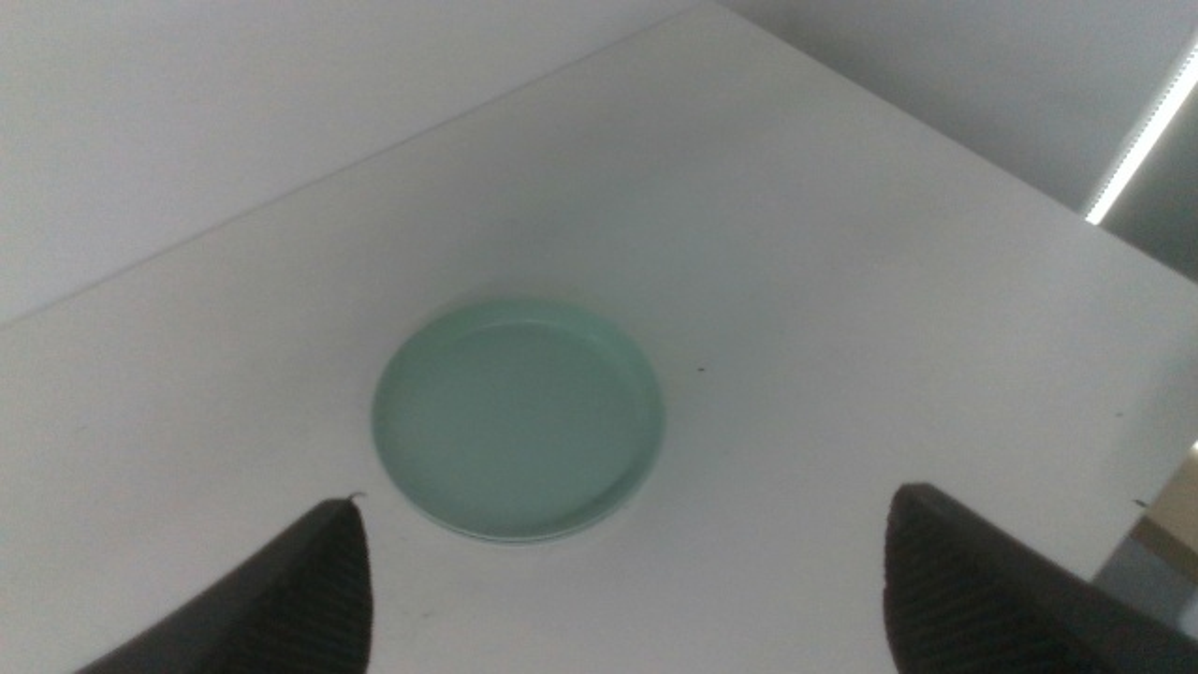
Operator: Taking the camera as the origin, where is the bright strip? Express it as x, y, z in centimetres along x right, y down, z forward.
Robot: [47.2, -17.9, 75.1]
